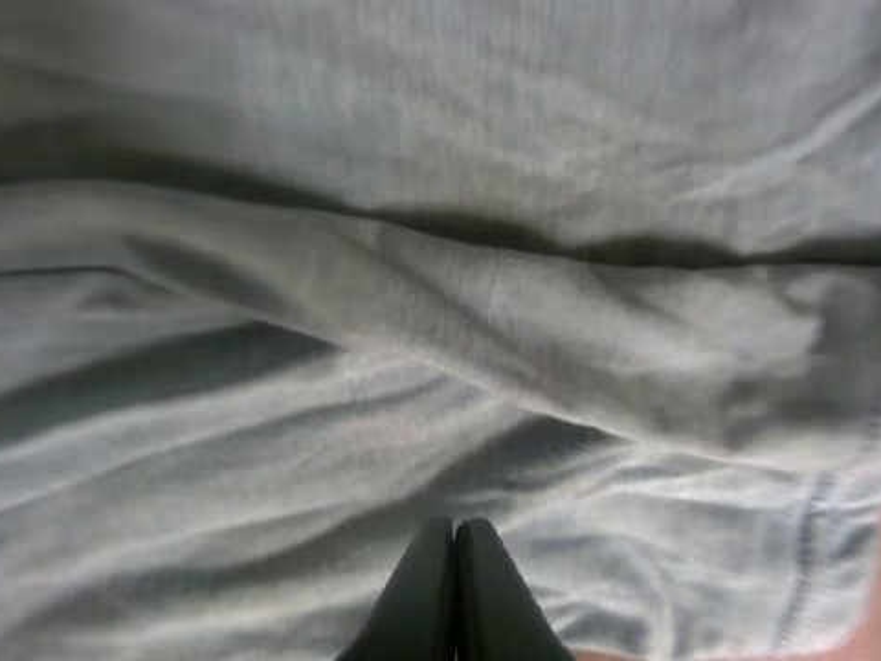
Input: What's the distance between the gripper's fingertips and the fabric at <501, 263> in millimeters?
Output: approximately 54 mm
